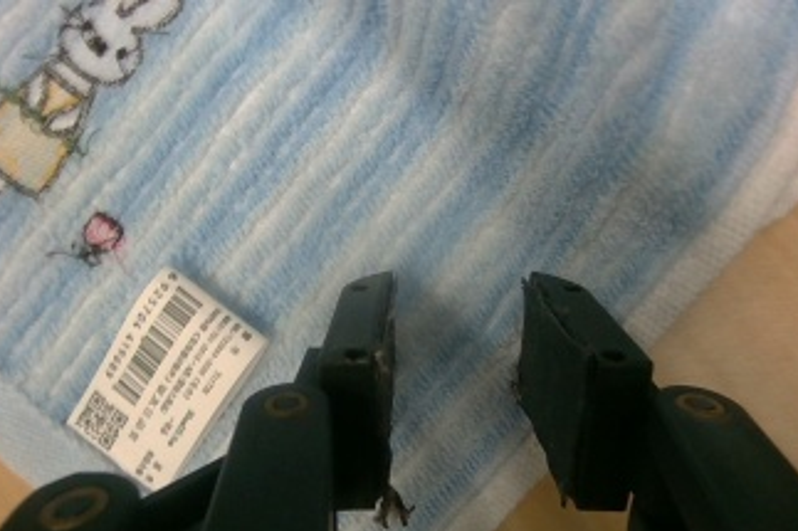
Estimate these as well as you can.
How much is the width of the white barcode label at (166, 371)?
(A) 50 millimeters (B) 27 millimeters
(B)
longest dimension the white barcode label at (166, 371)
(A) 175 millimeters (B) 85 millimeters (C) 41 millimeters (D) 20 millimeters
(C)
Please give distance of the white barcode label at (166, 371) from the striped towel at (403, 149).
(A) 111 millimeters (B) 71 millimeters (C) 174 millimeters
(B)
